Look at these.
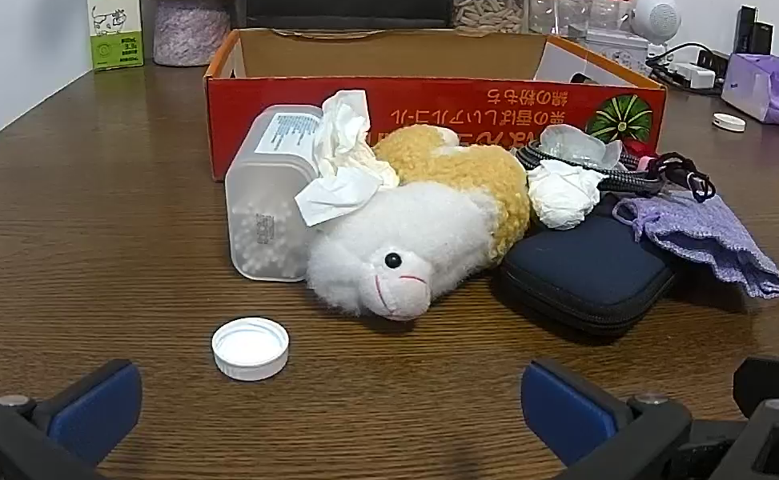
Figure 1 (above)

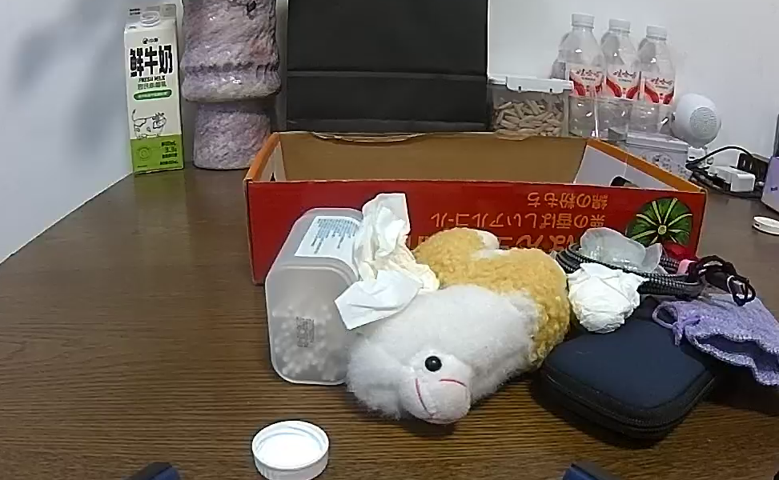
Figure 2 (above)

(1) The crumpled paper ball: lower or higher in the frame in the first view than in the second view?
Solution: higher
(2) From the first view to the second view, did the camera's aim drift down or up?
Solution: up
